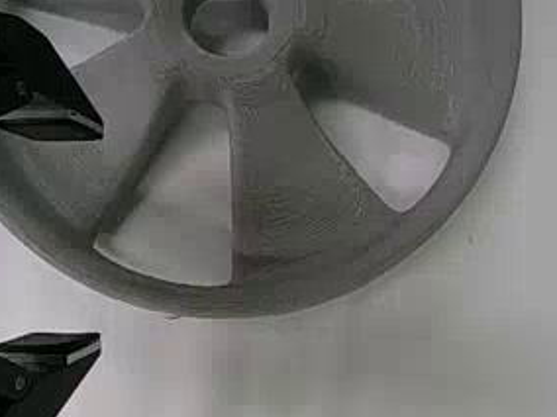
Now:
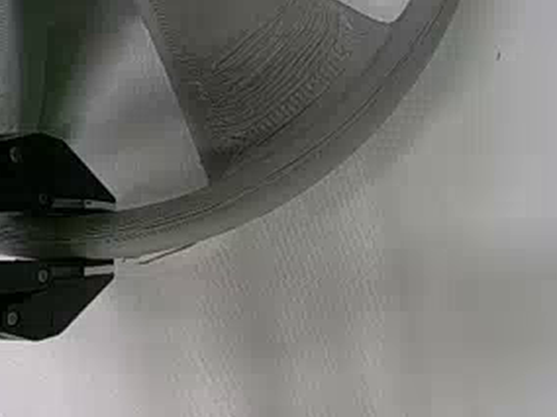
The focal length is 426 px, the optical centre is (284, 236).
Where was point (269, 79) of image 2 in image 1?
[301, 211]
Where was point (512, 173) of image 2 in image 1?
[452, 327]
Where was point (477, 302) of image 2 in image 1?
[395, 411]
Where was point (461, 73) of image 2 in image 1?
[440, 244]
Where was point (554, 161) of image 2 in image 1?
[484, 328]
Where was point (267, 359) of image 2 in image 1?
[231, 401]
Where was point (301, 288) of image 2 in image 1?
[273, 358]
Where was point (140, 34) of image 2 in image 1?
[222, 144]
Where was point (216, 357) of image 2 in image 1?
[195, 387]
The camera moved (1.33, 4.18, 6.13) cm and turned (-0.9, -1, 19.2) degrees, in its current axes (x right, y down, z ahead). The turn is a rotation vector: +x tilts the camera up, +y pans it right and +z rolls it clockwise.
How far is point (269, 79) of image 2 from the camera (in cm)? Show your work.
Match in image 1: (301, 211)
Lens distortion: small
Corrected for the turn = (301, 211) rotated by (0.9, 1, -19.2) degrees = (298, 199)
Parallax in y = 199 − 79 = 120 px
Pixels from centre = 199 − 236 = -37 px
Depth = (focal length × move down − pixels from centre × move ahead) / parallax = (426 × 4.18 − (-37) × 6.13) / 120 = (1780.68 − (-226.81)) / 120 = 2007.49 / 120 = 16.7 cm
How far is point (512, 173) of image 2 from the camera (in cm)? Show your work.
Match in image 1: (452, 327)
Lens distortion: small
Corrected for the turn = (452, 327) rotated by (0.9, 1, -19.2) degrees = (480, 259)
Parallax in y = 259 − 173 = 86 px
Pixels from centre = 259 − 236 = 23 px
Depth = (focal length × move down − pixels from centre × move ahead) / parallax = (426 × 4.18 − 23 × 6.13) / 86 = (1780.68 − 140.99) / 86 = 1639.69 / 86 = 19.1 cm
